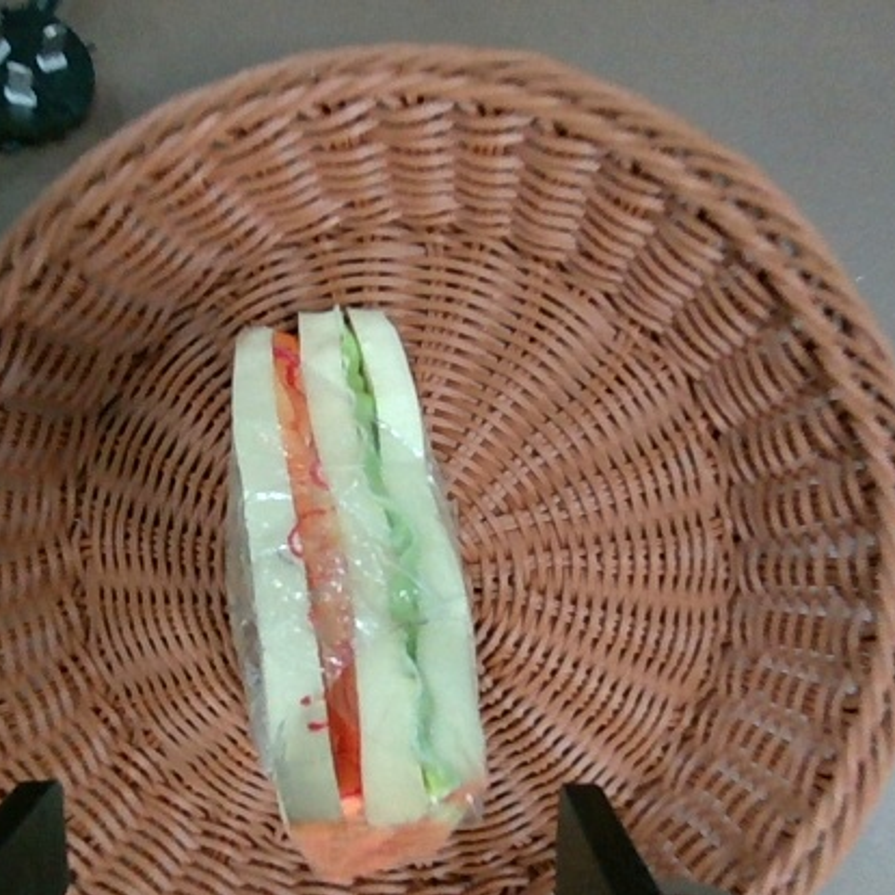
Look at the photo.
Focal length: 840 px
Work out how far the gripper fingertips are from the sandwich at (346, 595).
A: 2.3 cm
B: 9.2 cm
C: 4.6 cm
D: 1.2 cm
C
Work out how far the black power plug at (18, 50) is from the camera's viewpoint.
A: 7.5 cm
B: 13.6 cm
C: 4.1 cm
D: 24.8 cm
D
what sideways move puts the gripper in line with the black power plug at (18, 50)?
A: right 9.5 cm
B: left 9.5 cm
B
